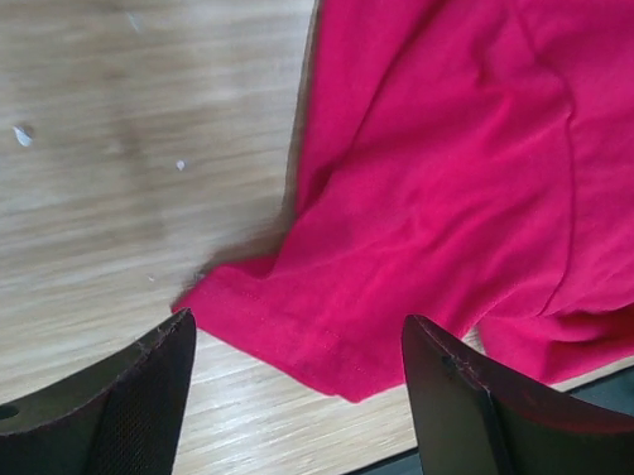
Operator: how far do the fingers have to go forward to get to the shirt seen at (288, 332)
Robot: around 29 millimetres
